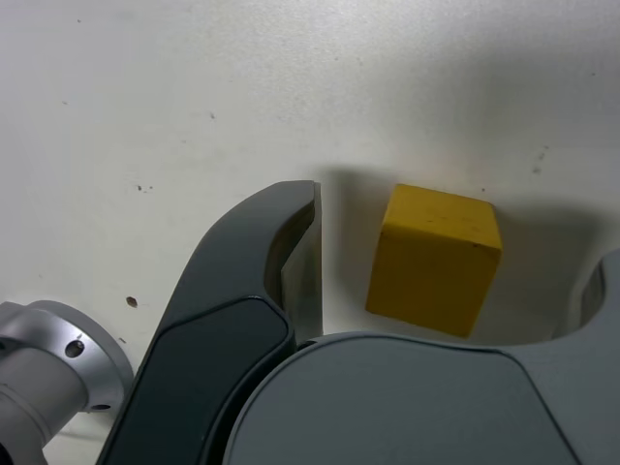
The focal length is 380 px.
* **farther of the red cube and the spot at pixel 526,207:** Not visible
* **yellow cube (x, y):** 432,257
